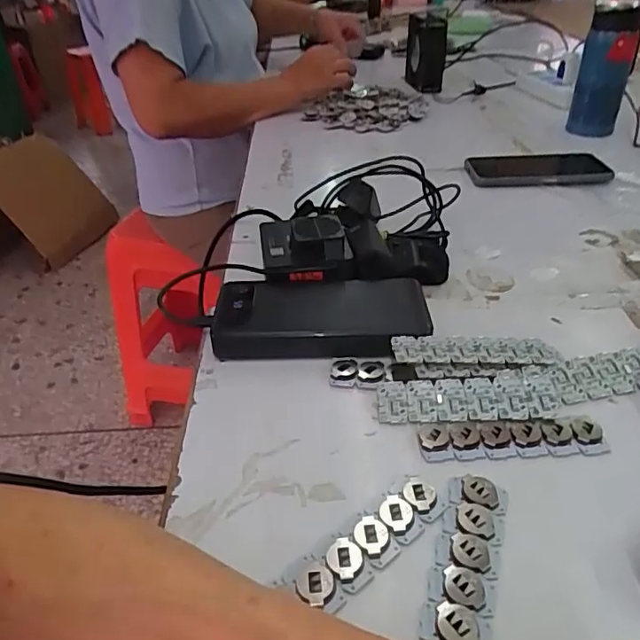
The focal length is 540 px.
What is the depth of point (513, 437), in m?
0.314
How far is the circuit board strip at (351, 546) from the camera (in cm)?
26.6
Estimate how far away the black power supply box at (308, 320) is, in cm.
40.0
